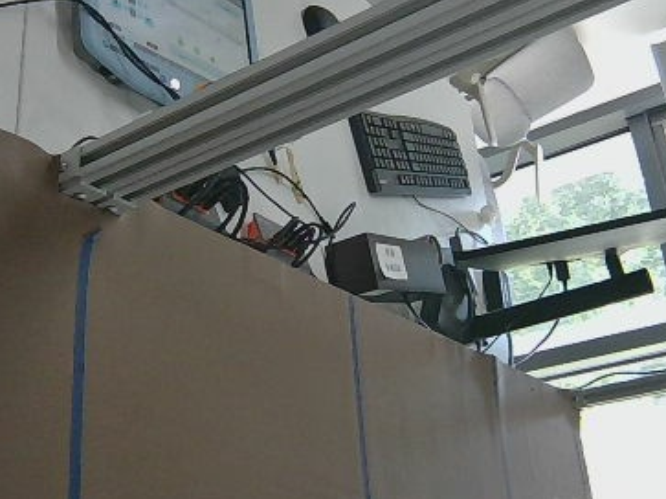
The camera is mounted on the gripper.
In terms of depth, which comes first from the camera: the point at (160, 457) or the point at (19, 494)?
Answer:
point at (19, 494)
Estimate depth: the point at (468, 158). Use metres. Just the number.
Answer:
1.799
From this vantage point, how far off is the point at (79, 463) in metres? Just the number.
Answer:
0.592
the depth at the point at (65, 351) in metres? Just the number.
Answer:
0.607
What's the z-distance of the point at (180, 358) from the camera in metres? Just the number.
Answer:
0.708
